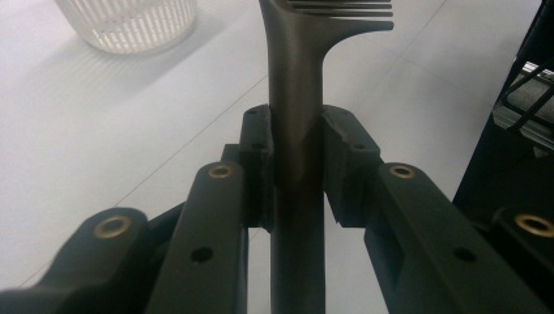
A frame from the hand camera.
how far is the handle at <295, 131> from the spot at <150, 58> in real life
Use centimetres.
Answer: 23.7 centimeters
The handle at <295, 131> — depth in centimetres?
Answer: 10.4 centimeters
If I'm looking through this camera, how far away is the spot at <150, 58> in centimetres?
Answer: 28.0 centimeters
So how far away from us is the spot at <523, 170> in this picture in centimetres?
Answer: 25.2 centimeters
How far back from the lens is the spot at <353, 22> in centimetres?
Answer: 10.2 centimeters
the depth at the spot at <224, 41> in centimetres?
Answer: 30.2 centimeters
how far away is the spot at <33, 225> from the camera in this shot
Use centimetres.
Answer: 19.2 centimeters
